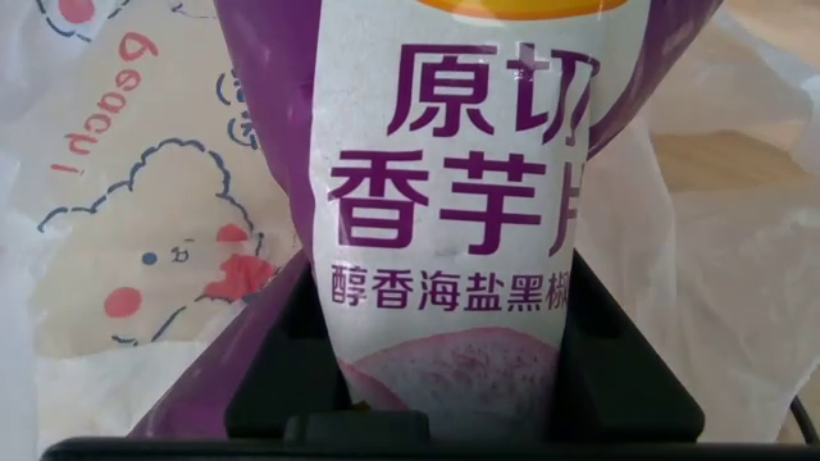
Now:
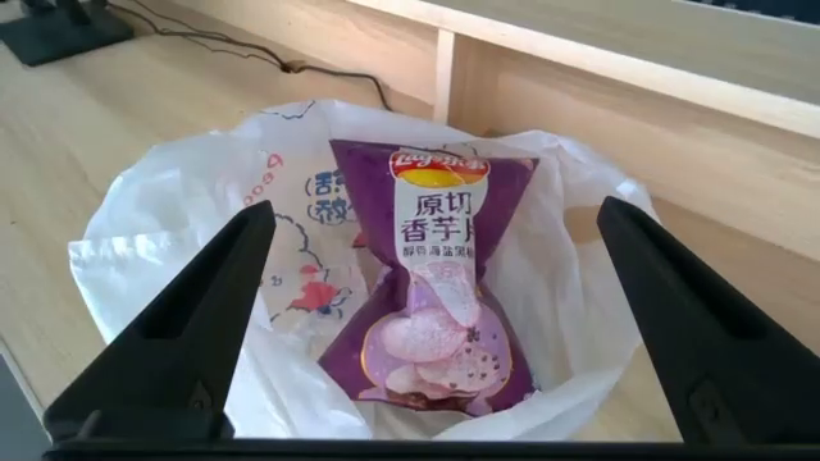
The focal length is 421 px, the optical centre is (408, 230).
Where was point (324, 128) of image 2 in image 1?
out of view
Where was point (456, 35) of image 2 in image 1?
out of view
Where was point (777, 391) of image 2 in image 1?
on the gripper
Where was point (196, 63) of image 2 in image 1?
out of view
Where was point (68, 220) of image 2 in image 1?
out of view
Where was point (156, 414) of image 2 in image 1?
on the gripper
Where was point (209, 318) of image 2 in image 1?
on the gripper
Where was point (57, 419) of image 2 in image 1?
on the gripper
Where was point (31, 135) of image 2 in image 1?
out of view
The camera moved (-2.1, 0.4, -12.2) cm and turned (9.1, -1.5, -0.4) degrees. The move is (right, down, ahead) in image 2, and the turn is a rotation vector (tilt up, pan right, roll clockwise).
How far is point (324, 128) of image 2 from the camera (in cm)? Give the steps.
Match in image 1: out of view, so can't triangulate
Depth by eye ≈ 32.2 cm
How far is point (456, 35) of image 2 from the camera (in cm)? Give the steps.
Match in image 1: out of view, so can't triangulate
Depth by eye ≈ 36.9 cm
